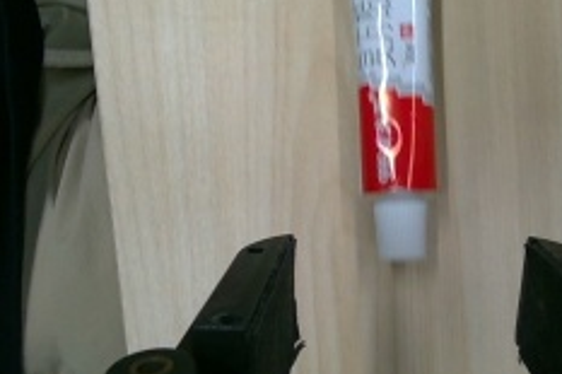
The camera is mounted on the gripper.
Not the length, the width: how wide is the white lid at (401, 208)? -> About 13 millimeters, judging by the image.
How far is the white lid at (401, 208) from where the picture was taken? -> Approximately 143 millimeters.
